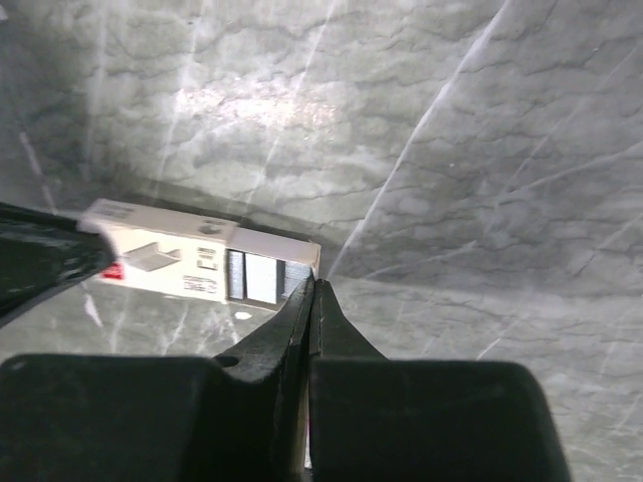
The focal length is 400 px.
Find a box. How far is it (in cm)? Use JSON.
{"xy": [175, 253], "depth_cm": 14.6}
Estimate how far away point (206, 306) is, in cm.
18.9
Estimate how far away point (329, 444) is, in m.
0.030
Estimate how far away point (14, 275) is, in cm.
12.8
